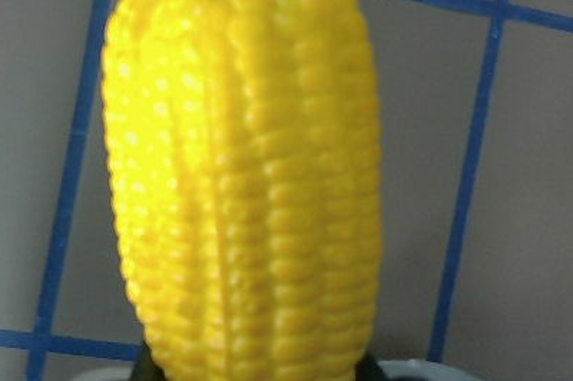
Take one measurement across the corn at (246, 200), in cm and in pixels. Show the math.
Actual size ≈ 4.7 cm
Endpoints: (113, 207), (379, 194)
Size in the image = √((379 − 113)² + (207 − 194)²) = 266 px
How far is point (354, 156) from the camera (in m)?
0.112
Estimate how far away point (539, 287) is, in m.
0.422
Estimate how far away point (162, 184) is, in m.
0.109
